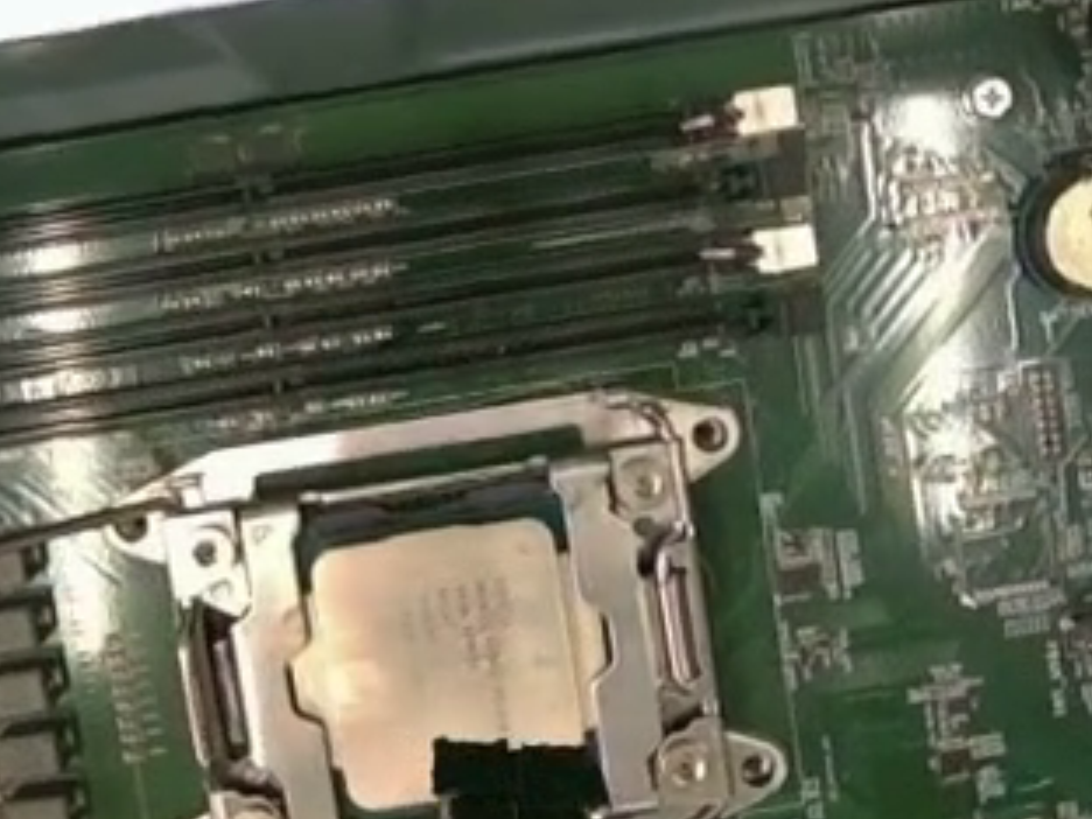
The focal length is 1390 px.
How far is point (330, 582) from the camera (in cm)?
22.0
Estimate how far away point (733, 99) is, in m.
0.21
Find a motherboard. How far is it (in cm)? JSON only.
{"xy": [8, 551], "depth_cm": 22.0}
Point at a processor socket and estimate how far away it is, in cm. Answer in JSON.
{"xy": [477, 572], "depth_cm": 22.0}
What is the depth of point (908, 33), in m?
0.23
